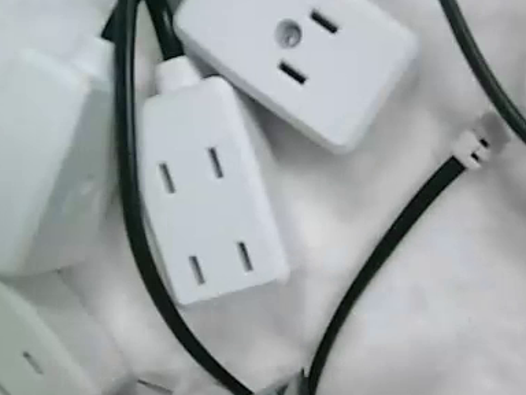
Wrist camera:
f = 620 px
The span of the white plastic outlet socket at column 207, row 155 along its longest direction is 5.3 centimeters.
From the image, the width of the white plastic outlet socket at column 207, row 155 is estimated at 3.0 centimeters.
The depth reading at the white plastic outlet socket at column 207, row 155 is 13.7 centimeters.
